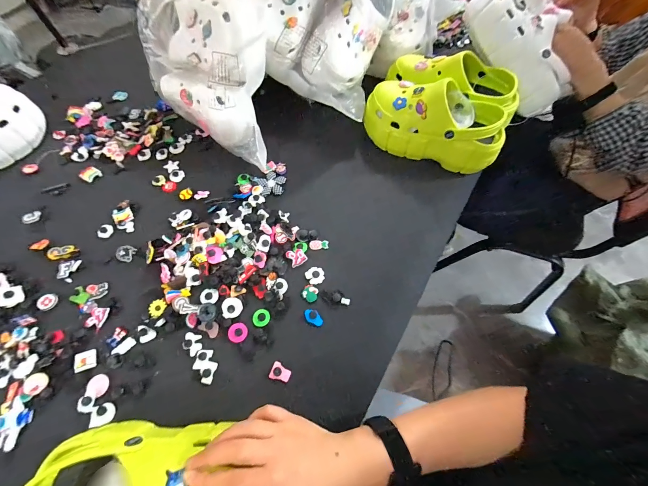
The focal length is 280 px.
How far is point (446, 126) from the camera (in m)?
0.475
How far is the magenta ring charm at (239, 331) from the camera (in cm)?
39.8
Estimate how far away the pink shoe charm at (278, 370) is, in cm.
37.4
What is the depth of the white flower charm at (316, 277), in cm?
43.6
